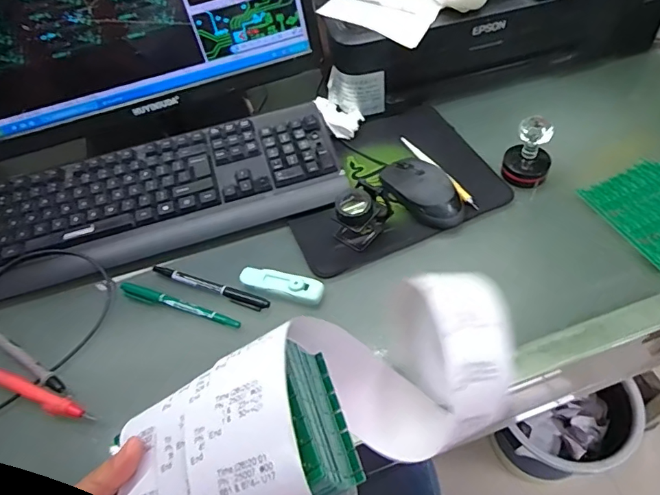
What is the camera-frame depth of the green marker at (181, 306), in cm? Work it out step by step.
Edge pixels: (119, 287), (240, 325)
Real span across the view ≈ 13.0 cm
Apparent span = √((240 - 119)² + (325 - 287)²) = 127 px
Focal length ≈ 470 px
Distance from the camera = focal length × real span / apparent span = 470 × 13.0 / 127 = 48.1 cm
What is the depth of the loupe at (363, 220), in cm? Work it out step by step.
Edge pixels: (334, 237), (383, 190)
Real span across the view ≈ 7.4 cm
Apparent span = √((383 - 334)² + (237 - 190)²) = 68 px
Distance from the camera = focal length × real span / apparent span = 470 × 7.4 / 68 = 51.1 cm
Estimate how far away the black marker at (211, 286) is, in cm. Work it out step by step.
Edge pixels: (155, 266), (269, 307)
Real span across the view ≈ 12.7 cm
Apparent span = √((269 - 155)² + (307 - 266)²) = 121 px
Distance from the camera = focal length × real span / apparent span = 470 × 12.7 / 121 = 49.3 cm
